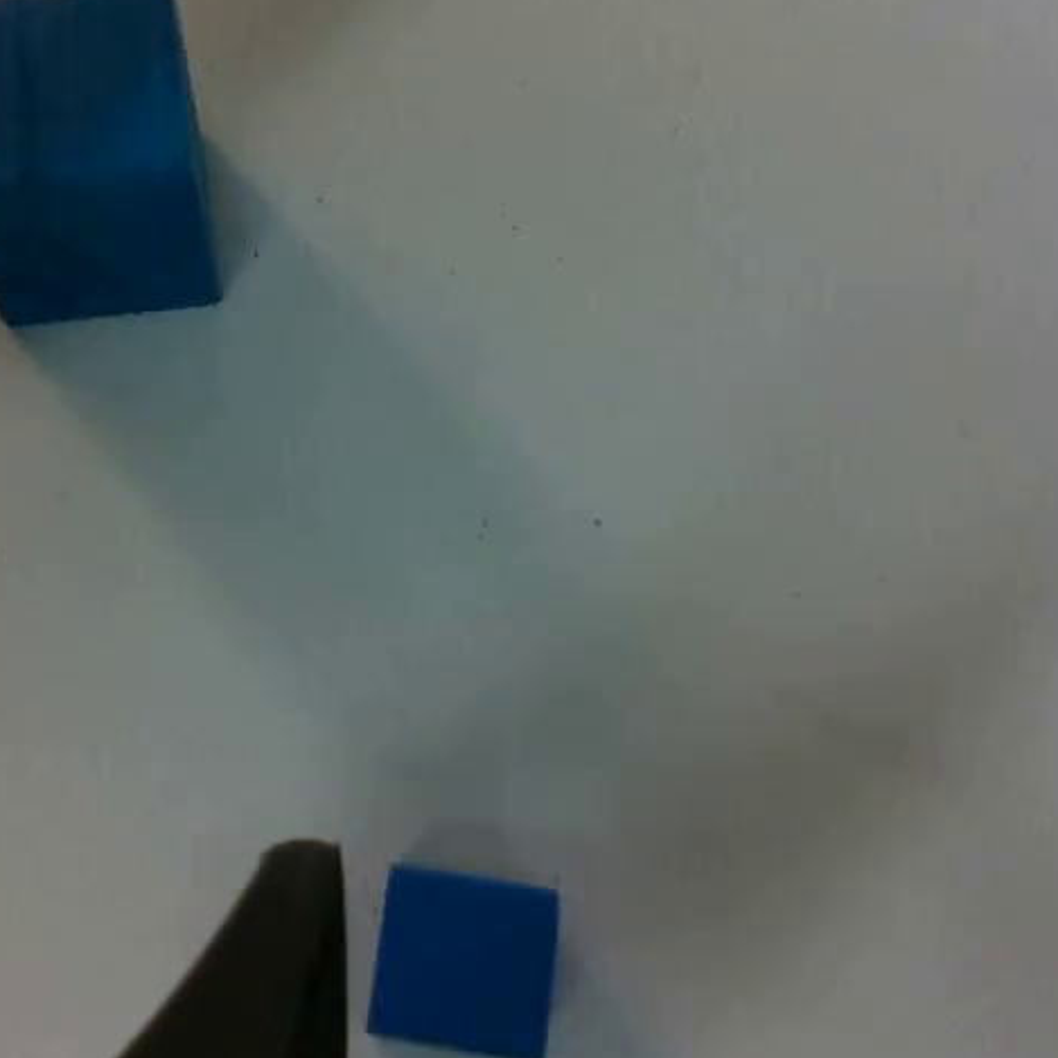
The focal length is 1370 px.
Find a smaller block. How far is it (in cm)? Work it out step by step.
Position in the image: (461, 959)
Edges: (380, 949), (552, 977)
Size in the image = √((552 − 380)² + (977 − 949)²) = 174 px
Actual size ≈ 2.9 cm
Depth = focal length × actual size / size in the image = 1370 × 2.9 / 174 = 22.8 cm
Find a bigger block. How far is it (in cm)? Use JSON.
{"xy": [77, 156], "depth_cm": 28.0}
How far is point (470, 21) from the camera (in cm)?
35.1
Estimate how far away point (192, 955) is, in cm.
26.3
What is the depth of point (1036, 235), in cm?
32.8
